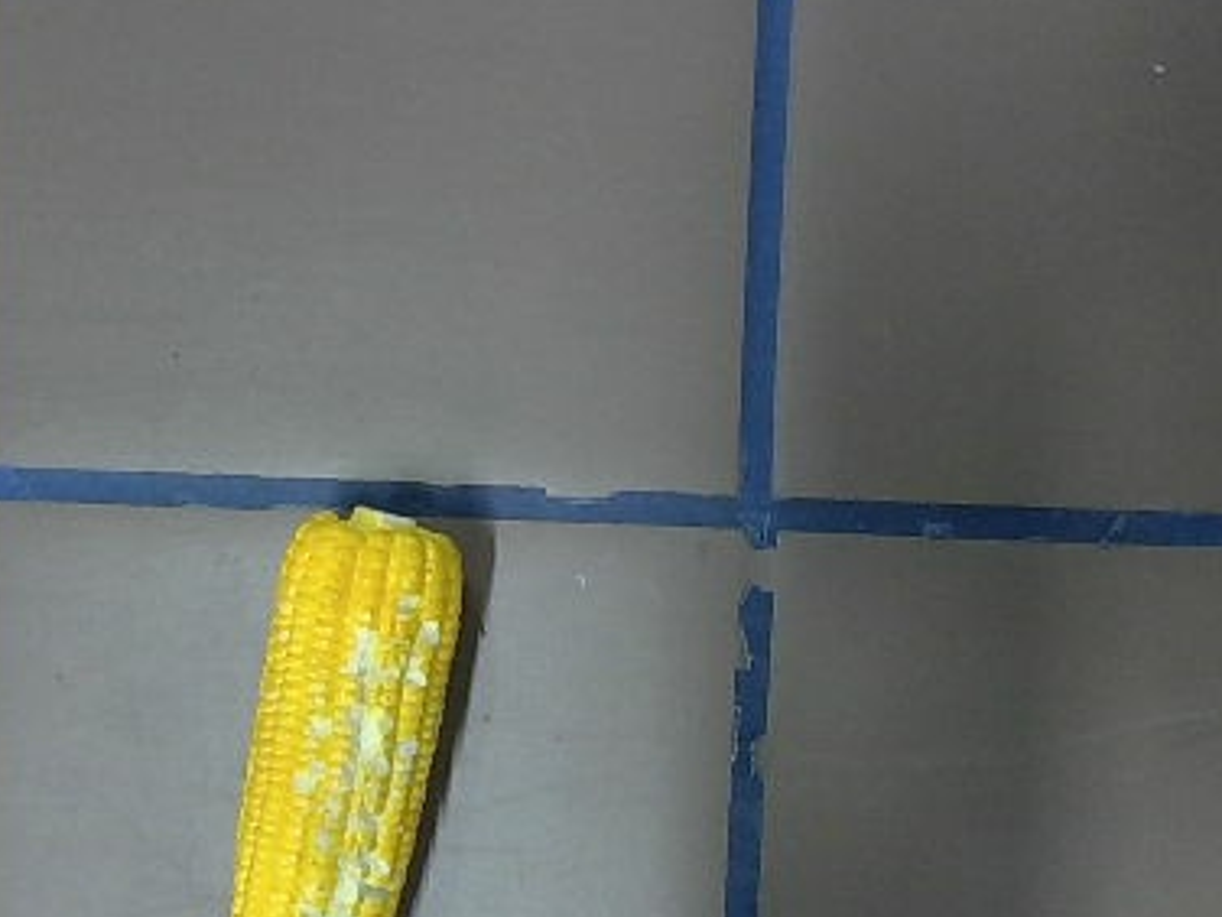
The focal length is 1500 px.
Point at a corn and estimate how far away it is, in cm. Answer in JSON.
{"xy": [372, 583], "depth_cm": 40.3}
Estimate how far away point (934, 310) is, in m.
0.434
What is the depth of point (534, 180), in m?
0.437
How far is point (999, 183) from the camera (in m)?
0.431
